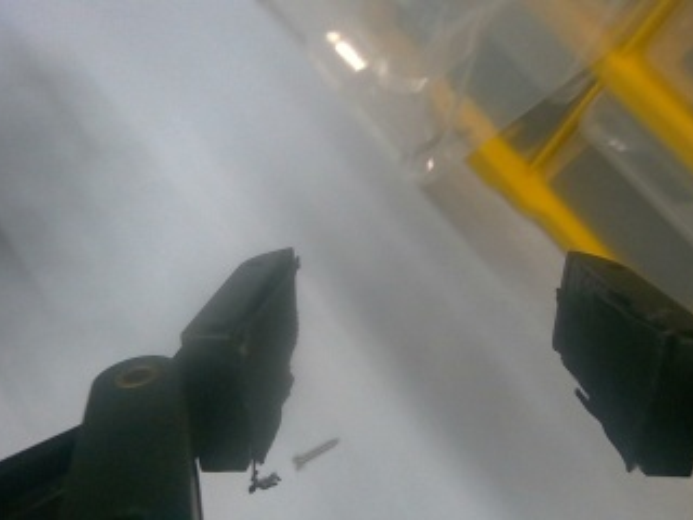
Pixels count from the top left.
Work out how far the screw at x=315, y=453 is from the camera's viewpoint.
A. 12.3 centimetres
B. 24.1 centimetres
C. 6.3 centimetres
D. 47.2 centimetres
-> B
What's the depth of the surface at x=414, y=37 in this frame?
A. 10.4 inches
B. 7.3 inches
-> A
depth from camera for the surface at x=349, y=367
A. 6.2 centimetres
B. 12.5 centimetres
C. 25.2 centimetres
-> C
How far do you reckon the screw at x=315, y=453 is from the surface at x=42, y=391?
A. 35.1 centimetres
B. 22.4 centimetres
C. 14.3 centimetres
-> C
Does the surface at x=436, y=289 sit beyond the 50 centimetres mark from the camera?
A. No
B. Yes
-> A
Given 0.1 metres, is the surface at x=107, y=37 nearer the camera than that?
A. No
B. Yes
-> A
